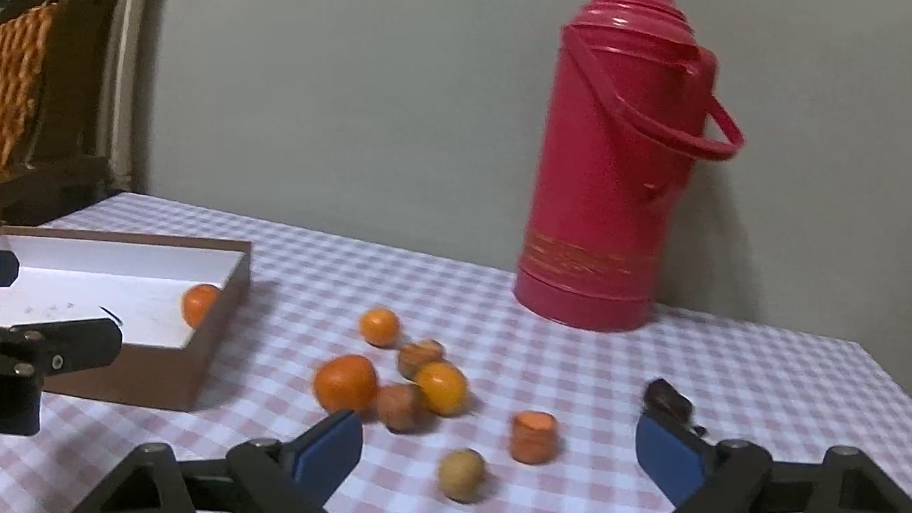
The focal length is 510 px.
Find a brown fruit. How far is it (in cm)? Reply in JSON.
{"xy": [398, 404], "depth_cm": 29.1}
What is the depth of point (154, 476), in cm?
7.2
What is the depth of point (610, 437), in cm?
33.2
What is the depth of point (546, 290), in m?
0.501
